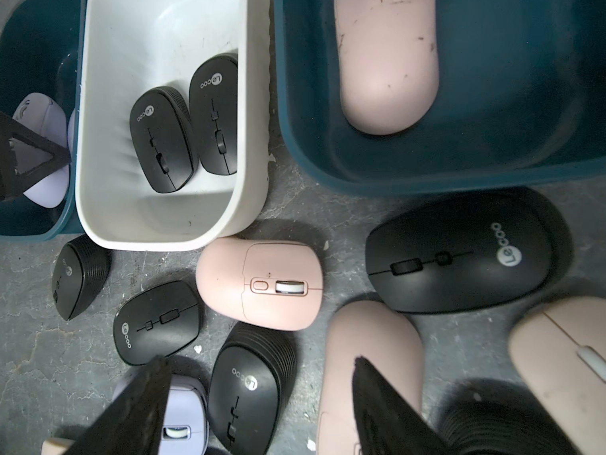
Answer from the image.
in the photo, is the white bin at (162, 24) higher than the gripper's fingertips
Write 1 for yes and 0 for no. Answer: 1.
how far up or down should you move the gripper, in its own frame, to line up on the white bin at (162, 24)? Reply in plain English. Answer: For the arm to point straight at the white bin at (162, 24), its up/down shift in the gripper's frame is 13.0 centimeters up.
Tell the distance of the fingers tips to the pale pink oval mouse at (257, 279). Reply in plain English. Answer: The pale pink oval mouse at (257, 279) is 8.9 centimeters away.
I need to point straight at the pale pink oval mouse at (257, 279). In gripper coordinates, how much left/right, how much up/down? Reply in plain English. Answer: To center the pale pink oval mouse at (257, 279) on the tool axis, the gripper moves 0.5 centimeters left and 3.0 centimeters down.
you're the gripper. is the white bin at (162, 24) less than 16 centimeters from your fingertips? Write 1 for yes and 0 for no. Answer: 0
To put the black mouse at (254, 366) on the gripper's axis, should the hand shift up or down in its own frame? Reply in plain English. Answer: For pointing at the black mouse at (254, 366), the required vertical shift in gripper coordinates is down.
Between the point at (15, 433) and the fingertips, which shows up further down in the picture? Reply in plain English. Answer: In the picture, the point at (15, 433) appears further down.
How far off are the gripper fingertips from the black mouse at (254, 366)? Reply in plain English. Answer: It's 10.1 centimeters.
